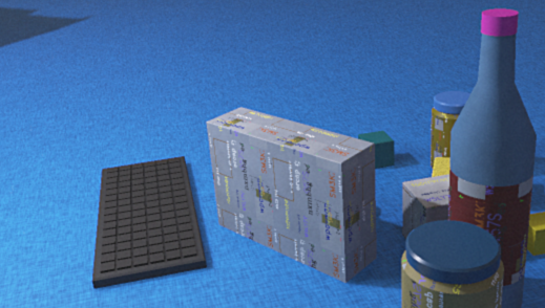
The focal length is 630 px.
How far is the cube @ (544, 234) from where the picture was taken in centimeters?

71.5

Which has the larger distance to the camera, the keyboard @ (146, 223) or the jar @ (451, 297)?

keyboard

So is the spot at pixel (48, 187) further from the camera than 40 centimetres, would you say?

yes

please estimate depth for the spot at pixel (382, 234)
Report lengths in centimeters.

79.0

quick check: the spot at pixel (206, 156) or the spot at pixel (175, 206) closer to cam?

spot at pixel (175, 206)

